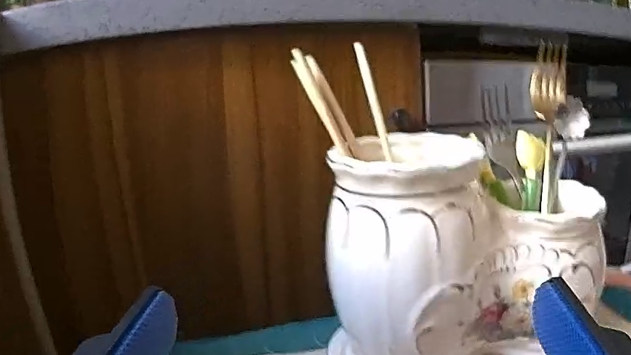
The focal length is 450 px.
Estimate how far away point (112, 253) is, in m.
0.416
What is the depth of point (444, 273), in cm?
20.6
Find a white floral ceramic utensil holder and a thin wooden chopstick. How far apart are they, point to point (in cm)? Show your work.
White floral ceramic utensil holder: pixel (434, 272), depth ≈ 20.5 cm
Thin wooden chopstick: pixel (313, 69), depth ≈ 23.3 cm
Offset in the image plane ≈ 11.8 cm
Depth offset = 23.3 - 20.5 = 2.8 cm
Total distance = √(offset in the image plane² + depth offset²) = √(11.8² + 2.8²) = 12.1 cm
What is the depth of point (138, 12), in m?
0.359
